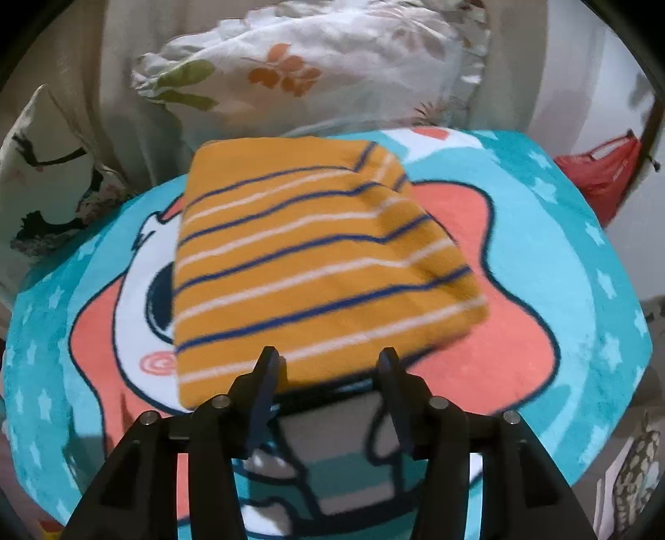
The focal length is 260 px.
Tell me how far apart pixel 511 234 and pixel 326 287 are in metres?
0.220

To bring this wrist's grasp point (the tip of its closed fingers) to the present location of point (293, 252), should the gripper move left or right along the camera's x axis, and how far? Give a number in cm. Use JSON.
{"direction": "left", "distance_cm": 2.3}

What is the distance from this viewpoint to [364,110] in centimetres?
28.9

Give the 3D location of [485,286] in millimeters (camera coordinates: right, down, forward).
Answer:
(139, 1, 198)

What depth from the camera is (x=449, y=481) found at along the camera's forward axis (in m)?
0.044

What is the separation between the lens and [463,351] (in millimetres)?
174

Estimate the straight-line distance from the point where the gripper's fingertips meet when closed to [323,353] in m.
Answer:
0.008

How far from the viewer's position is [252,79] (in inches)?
8.45

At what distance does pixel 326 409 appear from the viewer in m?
0.161

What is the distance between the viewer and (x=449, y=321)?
5.61 inches

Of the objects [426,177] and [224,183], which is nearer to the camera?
[224,183]

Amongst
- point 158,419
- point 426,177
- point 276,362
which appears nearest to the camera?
point 158,419

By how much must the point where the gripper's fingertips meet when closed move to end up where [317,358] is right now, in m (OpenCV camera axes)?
(-0.007, 0.003, 0.006)

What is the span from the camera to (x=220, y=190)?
7.68 inches

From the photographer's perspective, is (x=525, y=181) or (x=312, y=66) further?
(x=525, y=181)

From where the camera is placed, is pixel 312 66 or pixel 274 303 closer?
pixel 274 303

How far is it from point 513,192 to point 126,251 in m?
0.499

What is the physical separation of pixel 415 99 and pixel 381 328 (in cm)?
33.8

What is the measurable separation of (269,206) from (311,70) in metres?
0.198

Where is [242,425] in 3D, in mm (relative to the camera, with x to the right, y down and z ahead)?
(-28, 45, 70)

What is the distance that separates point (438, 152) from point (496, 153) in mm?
120

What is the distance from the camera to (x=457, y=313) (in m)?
0.144

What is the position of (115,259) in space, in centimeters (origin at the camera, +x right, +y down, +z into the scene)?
(-27.4, -3.4, 24.2)

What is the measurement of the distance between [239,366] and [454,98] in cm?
46.2

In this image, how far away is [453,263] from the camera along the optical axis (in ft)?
0.480

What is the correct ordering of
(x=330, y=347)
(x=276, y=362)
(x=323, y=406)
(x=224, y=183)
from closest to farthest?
(x=276, y=362) → (x=330, y=347) → (x=323, y=406) → (x=224, y=183)

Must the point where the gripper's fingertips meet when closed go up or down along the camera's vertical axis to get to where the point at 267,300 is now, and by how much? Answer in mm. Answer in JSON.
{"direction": "up", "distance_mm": 28}
